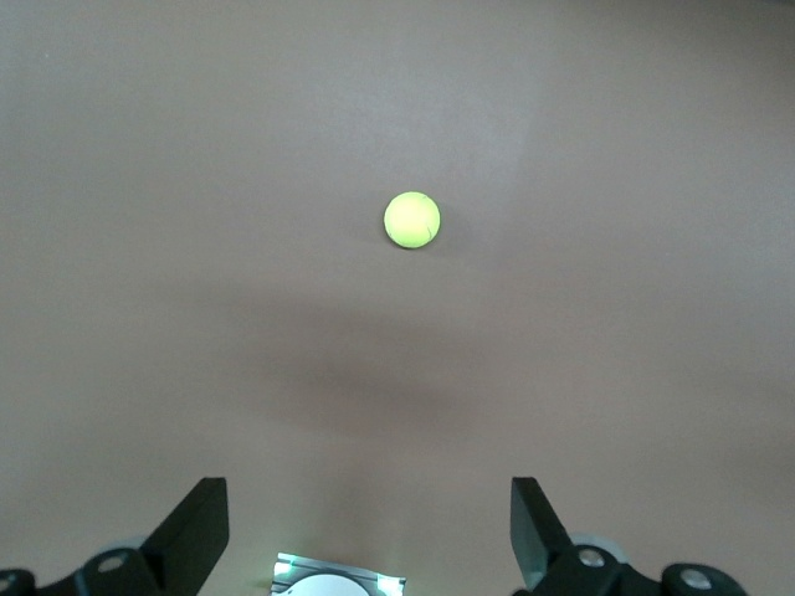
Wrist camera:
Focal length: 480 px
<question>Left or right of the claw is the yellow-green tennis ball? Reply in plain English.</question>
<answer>Hmm, right.</answer>
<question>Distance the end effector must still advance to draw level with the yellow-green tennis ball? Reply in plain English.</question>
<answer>About 40.4 centimetres, forward only.</answer>
